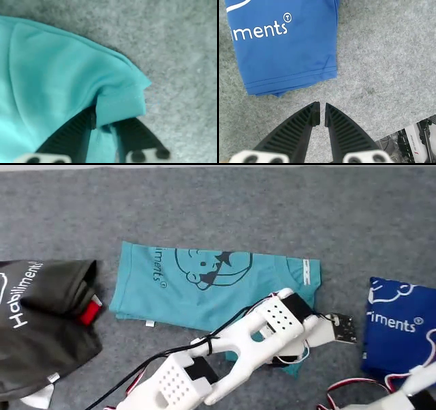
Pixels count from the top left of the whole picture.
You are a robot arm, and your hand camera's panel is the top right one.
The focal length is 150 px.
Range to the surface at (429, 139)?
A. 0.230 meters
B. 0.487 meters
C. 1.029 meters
C
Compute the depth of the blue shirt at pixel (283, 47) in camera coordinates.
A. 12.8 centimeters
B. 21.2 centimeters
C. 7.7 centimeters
B
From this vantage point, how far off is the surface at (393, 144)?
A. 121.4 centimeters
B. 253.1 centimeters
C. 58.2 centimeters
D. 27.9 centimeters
A
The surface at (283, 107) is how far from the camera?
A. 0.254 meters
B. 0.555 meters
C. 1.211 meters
A
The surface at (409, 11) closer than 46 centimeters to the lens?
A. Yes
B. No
A
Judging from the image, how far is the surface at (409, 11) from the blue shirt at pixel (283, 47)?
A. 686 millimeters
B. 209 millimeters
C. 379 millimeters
B
